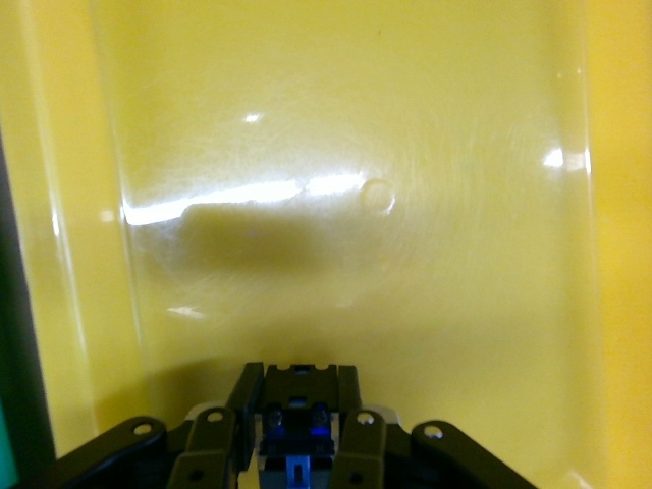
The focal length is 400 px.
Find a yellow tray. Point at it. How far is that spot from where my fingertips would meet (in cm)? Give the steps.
Where the fingertips would meet: at (302, 389), depth ≈ 16.4 cm
Yellow tray: at (338, 182), depth ≈ 17.6 cm
Ahead = object depth − fingertip depth = 17.6 − 16.4 = 1.2 cm
Right of the fingertips ≈ 1.5 cm
Down from the fingertips ≈ -8.8 cm
Distance = √(ahead² + right² + down²) = √(1.2² + 1.5² + (-8.8)²) = 9.0 cm
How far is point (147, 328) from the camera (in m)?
0.17
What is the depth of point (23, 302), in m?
0.16
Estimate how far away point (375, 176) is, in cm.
17.9
